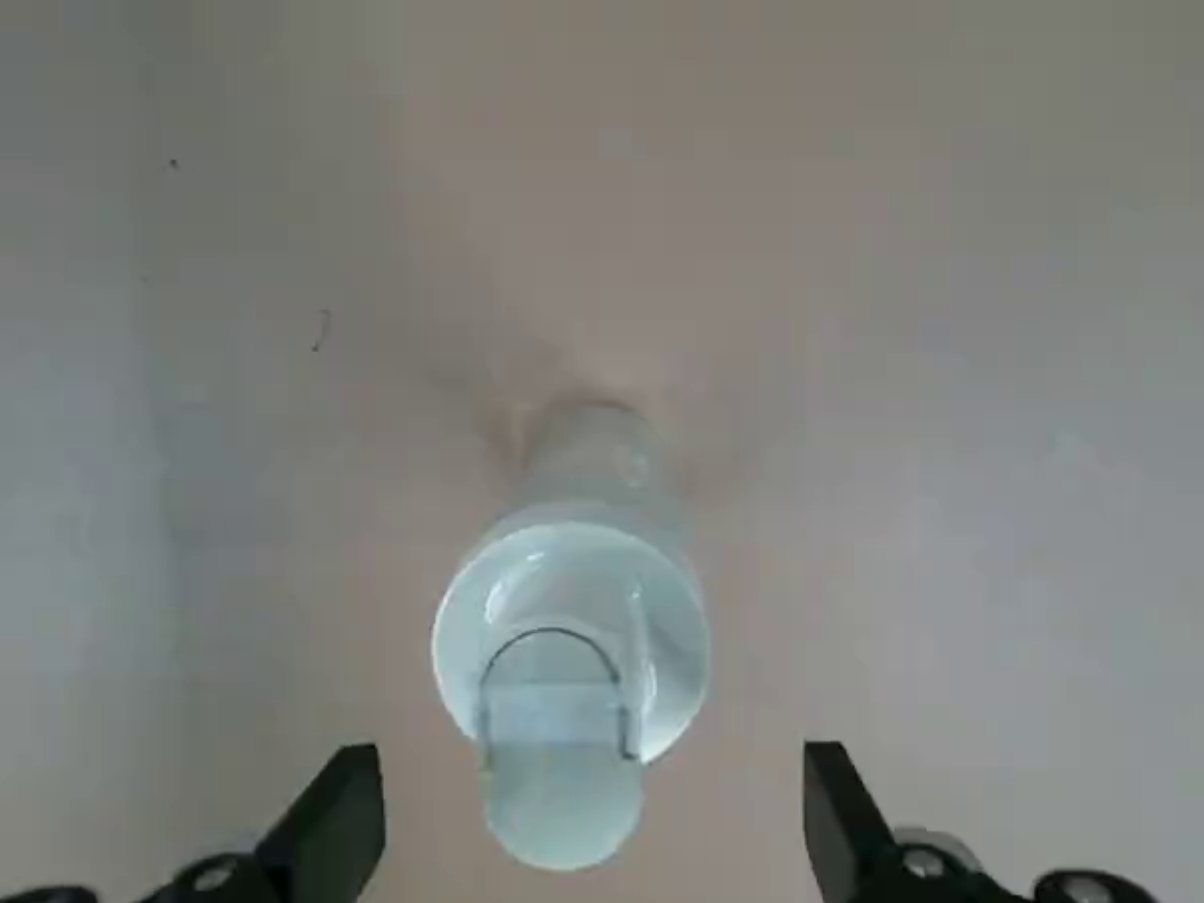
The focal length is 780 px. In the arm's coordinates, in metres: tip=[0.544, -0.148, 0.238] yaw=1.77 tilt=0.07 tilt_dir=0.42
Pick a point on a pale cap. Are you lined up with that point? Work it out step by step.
Pale cap: at (570, 662)
Going straight down, the gripper lands at: (599, 753)
Gap right in the image ≈ -0.004 m
Gap up in the image ≈ 0.026 m
Image right, in the arm's axes = (cos(yaw), sin(yaw)) = (cos(1.77), sin(1.77)) = (-0.198, 0.980)
Image up, in the arm's axes = (-sin(yaw), cos(yaw)) = (-0.980, -0.198)
Move = gap right · image right + gap up · image up = -0.004 · (-0.198, 0.980) + 0.026 · (-0.980, -0.198) = (-0.025, -0.009) m
New position = tip + move = (0.544, -0.148) + (-0.025, -0.009) = (0.519, -0.157) m
Length of the move = √((-0.025)² + (-0.009)²) = 0.027 m
Lined up (within 0.02 m)? 0.027 ≥ 0.02, so no
